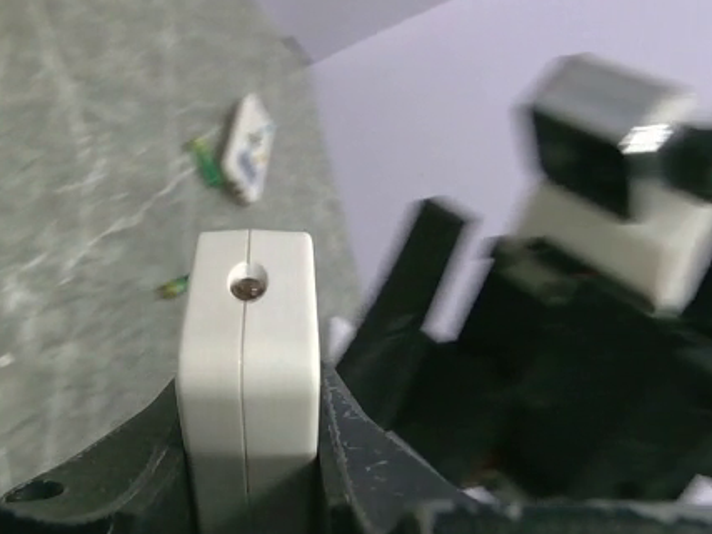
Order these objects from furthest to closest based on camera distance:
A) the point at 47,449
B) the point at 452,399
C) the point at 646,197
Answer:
the point at 47,449 → the point at 452,399 → the point at 646,197

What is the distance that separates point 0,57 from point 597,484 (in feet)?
1.222

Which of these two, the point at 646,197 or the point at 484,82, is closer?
the point at 646,197

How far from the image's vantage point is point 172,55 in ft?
1.864

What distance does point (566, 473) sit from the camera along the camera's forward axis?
0.216 m

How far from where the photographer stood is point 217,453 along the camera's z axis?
0.296ft

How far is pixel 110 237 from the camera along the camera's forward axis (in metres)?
0.408

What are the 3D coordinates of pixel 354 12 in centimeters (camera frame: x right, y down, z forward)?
(-0.4, -34.8, 91.0)

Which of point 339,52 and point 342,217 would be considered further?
point 339,52

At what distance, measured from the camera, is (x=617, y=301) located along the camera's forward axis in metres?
0.206

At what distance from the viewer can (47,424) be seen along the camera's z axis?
1.026 ft

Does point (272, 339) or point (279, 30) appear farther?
point (279, 30)

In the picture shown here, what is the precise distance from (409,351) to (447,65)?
2.467 feet

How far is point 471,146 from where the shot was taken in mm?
892

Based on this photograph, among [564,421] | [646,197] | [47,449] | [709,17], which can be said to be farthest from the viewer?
[709,17]

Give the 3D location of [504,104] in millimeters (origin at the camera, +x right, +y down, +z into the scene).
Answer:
(193, -212, 886)

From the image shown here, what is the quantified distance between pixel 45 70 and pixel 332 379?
362 millimetres

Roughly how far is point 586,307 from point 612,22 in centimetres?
75.6

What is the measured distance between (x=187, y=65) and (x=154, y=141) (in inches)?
5.04

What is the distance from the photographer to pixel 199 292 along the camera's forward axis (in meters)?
0.094

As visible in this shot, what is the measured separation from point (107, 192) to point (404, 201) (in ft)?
1.783

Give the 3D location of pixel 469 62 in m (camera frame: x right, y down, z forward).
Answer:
(0.151, -0.275, 0.910)

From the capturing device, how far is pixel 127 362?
0.385 metres
